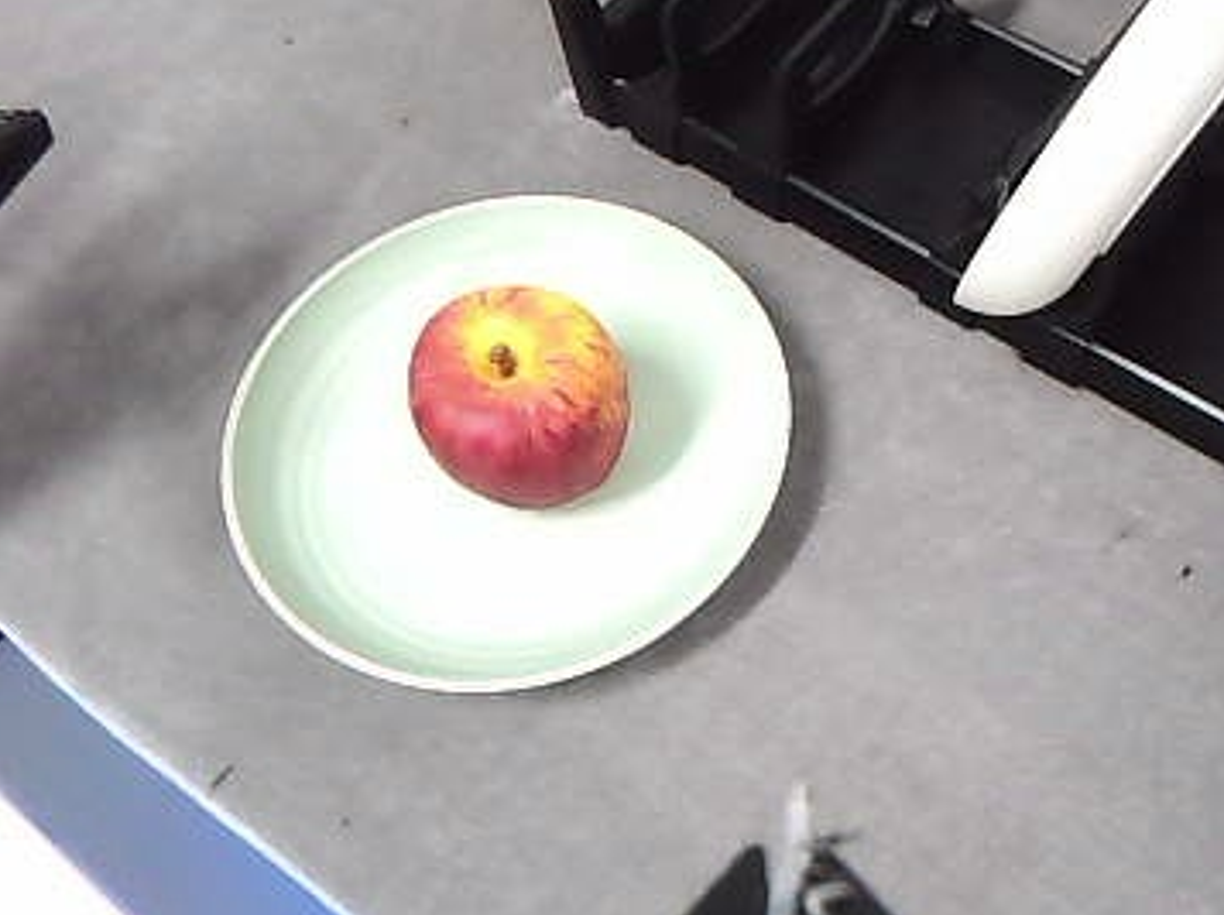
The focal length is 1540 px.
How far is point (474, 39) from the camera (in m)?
0.650
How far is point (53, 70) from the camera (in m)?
0.659
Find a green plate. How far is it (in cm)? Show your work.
Position in the image: (409, 577)
Opposite edges: (224, 443), (786, 443)
Apparent span = 786 − 224 = 562 px
Real span ≈ 19.7 cm
Distance = focal length × real span / apparent span = 1540 × 19.7 / 562 = 54.0 cm
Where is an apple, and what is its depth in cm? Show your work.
Position in the image: (516, 378)
Opposite edges: (519, 286), (519, 505)
Apparent span = 505 − 286 = 219 px
Real span ≈ 7.3 cm
Distance = focal length × real span / apparent span = 1540 × 7.3 / 219 = 51.3 cm
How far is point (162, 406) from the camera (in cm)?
58.2
